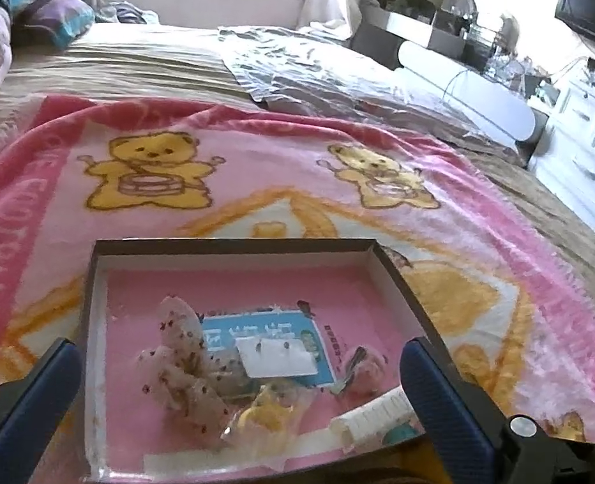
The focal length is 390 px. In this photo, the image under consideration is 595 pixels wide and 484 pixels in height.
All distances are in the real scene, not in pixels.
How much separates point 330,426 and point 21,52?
48.16 inches

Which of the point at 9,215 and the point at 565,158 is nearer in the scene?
the point at 9,215

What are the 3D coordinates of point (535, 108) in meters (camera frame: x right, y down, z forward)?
(1.185, -0.629, 1.589)

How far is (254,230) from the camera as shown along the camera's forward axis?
465 mm

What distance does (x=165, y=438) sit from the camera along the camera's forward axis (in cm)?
24.4

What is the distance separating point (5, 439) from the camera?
0.188ft

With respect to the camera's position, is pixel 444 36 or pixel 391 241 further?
pixel 444 36

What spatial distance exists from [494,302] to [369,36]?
262.1 cm

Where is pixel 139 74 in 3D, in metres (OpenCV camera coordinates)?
(-0.380, -0.418, 0.854)

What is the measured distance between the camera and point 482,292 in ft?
1.582

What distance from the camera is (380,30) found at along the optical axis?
8.106ft

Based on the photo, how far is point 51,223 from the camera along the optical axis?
383mm

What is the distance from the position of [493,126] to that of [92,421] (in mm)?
2002

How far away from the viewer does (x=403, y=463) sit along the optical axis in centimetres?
27.6

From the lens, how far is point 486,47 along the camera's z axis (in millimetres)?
2001

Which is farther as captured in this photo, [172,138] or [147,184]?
[172,138]

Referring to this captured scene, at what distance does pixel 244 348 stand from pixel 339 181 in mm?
378
